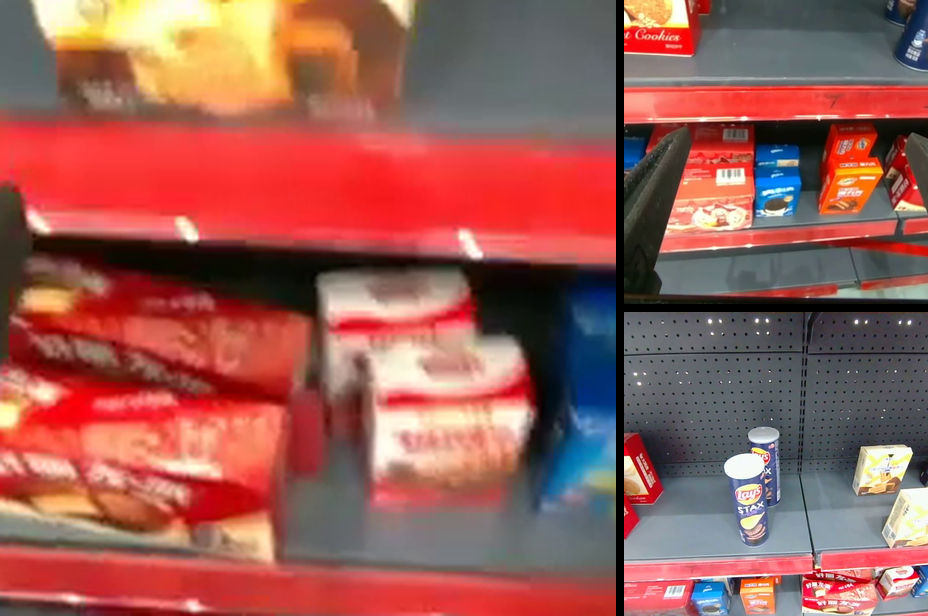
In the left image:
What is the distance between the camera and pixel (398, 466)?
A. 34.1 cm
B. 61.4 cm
B

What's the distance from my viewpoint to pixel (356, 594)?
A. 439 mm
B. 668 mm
B

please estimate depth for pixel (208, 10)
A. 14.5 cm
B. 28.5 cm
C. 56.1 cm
B

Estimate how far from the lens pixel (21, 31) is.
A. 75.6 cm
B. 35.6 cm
B

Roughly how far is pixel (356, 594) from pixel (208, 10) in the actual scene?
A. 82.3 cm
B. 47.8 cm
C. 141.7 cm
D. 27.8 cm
B

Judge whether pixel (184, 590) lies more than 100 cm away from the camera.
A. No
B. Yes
A

